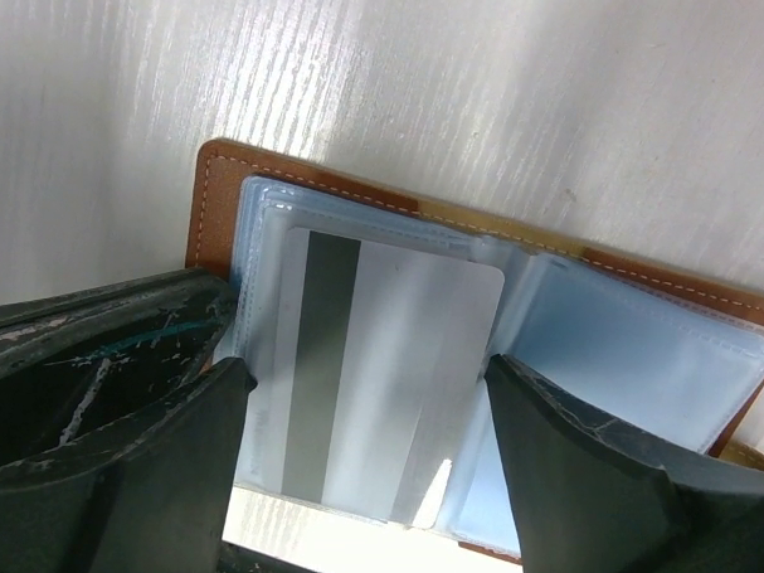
Prompt: How much left-right adjustment before the fingers are lined up with the grey credit card at column 383, row 365? Reply in plain English.
Response: The side-to-side move that centers the gripper on the grey credit card at column 383, row 365 is 0.5 cm to the right.

